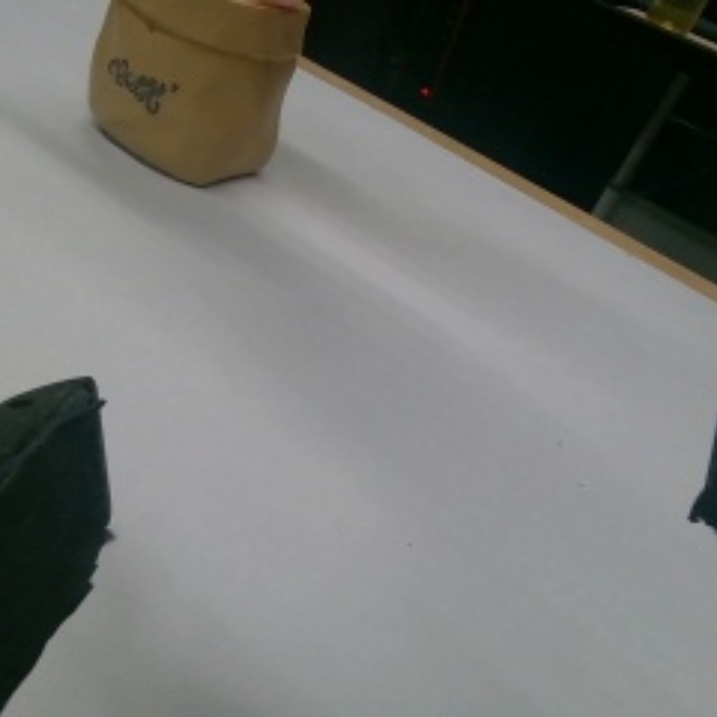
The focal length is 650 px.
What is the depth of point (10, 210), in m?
0.226
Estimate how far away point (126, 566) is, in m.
0.139
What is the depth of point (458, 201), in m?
0.369
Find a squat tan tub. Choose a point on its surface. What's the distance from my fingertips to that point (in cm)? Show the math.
Where the fingertips would meet: at (402, 408), depth ~ 11.2 cm
Squat tan tub: at (195, 91), depth ~ 25.5 cm
Forward = object depth - fingertip depth = 25.5 - 11.2 = 14.3 cm
Right of the fingertips ~ -7.0 cm
Down from the fingertips ~ -11.5 cm
Total distance = sqrt(forward**2 + right**2 + down**2) = sqrt(14.3**2 + (-7.0)**2 + (-11.5)**2) = 19.6 cm
